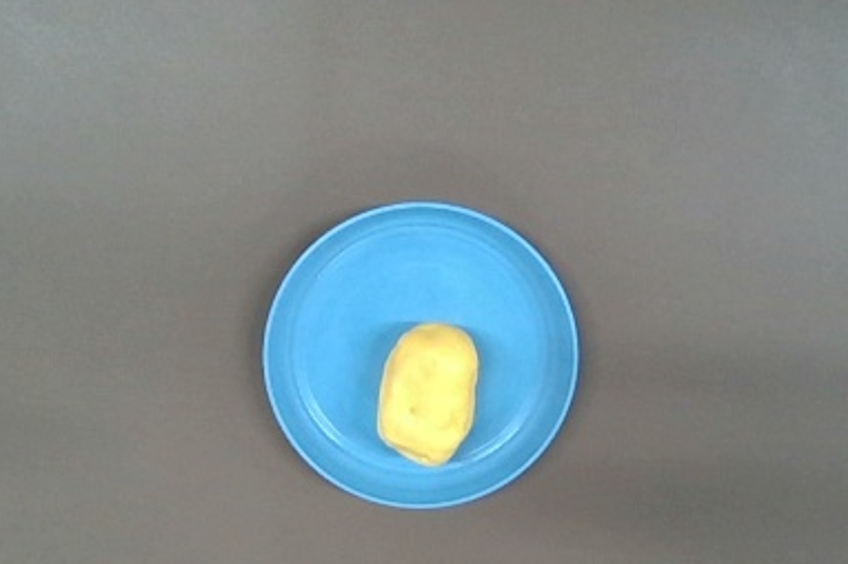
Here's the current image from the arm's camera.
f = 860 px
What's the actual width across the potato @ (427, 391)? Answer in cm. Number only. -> 5.8
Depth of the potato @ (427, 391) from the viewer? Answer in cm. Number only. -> 52.0
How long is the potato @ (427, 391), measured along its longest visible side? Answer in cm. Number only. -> 8.4
